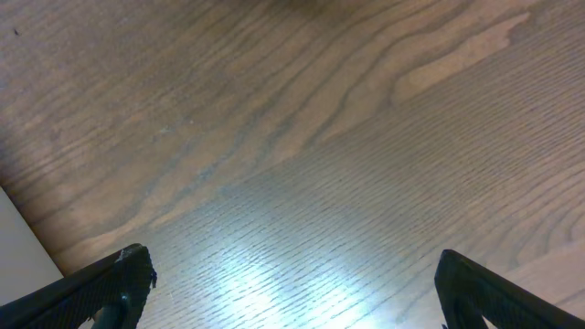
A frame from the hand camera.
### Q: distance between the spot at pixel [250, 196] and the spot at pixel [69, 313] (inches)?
7.1 inches.

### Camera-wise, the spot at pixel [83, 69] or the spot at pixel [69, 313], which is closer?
The spot at pixel [69, 313].

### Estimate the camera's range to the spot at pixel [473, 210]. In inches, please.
9.9 inches.

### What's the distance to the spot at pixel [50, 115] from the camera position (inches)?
9.0 inches.

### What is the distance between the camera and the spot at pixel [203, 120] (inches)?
9.1 inches.

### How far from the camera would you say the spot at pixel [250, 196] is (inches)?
9.6 inches.

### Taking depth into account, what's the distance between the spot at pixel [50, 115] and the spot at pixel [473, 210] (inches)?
13.9 inches.

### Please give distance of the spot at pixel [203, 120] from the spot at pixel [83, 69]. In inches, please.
3.8 inches.

